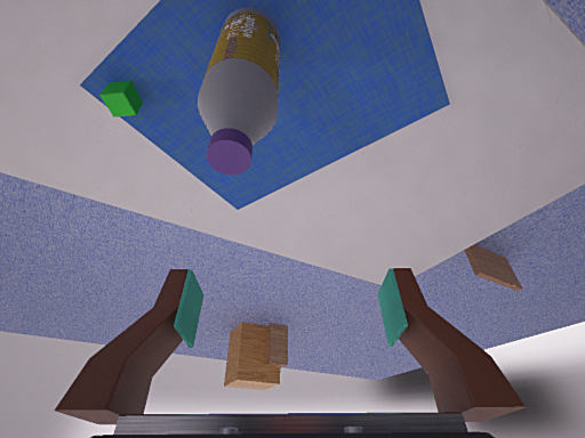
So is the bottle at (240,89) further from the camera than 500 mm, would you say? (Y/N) N
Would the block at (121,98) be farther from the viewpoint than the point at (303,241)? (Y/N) N
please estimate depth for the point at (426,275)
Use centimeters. 250.6 cm
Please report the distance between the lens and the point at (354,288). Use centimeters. 267.0 cm
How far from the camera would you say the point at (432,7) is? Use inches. 12.2 in
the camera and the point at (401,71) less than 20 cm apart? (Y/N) N
